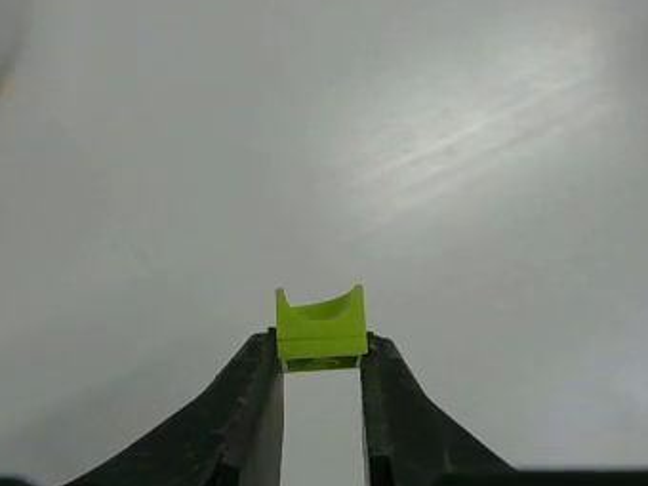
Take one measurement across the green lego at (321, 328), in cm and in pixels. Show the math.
True span ≈ 1.6 cm
Endpoints: (276, 331), (364, 327)
Apparent span = √((364 - 276)² + (331 - 327)²) = 88 px
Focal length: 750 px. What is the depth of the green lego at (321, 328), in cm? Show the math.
Depth = focal length × true span / apparent span = 750 × 1.6 / 88 = 13.6 cm
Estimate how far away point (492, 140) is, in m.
0.325
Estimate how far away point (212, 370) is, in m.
0.312
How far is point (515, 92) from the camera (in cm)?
32.6
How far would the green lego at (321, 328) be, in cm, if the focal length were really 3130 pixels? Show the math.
Depth = focal length × true span / apparent span = 3130 × 1.6 / 88 = 56.9 cm
